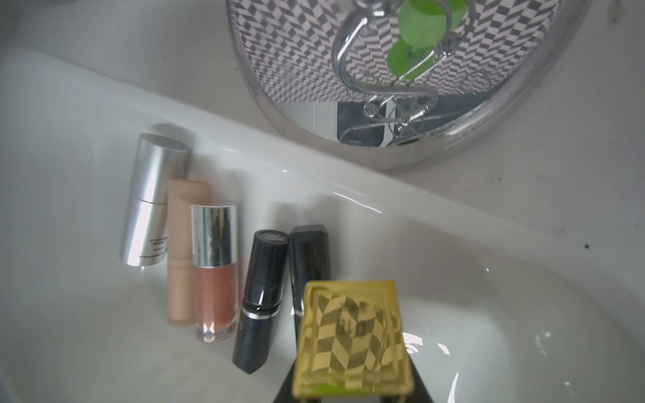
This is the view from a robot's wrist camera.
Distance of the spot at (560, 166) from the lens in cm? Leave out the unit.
9.3
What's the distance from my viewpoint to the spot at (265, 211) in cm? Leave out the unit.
13.4
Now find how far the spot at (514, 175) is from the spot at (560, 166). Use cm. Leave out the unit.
1.6
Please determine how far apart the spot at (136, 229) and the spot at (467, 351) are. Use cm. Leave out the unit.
19.6
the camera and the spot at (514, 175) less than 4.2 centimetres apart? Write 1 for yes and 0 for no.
0
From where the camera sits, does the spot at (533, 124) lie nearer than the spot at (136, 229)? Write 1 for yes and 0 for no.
1
